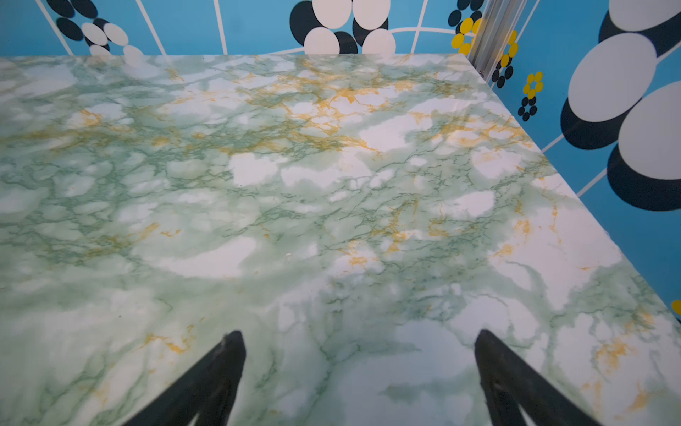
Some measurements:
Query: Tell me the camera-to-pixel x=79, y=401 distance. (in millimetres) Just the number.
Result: 124
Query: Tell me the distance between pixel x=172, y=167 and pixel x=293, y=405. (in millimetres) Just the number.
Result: 209
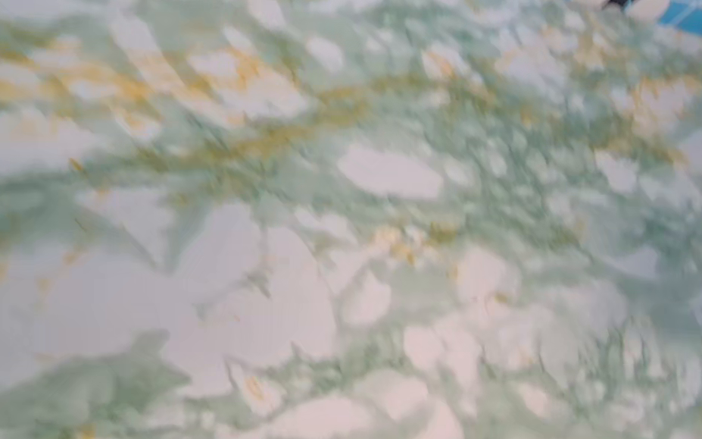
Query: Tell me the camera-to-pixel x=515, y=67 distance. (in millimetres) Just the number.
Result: 501
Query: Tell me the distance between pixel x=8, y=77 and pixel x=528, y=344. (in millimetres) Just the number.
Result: 372
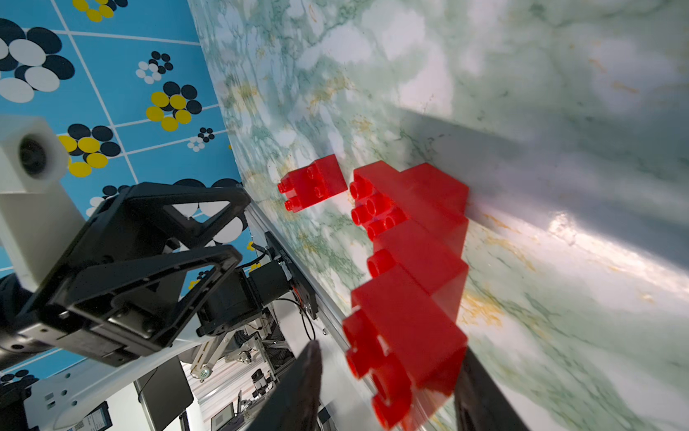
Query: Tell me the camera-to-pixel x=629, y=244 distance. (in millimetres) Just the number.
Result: 82
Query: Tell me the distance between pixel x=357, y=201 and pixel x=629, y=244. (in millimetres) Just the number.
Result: 107
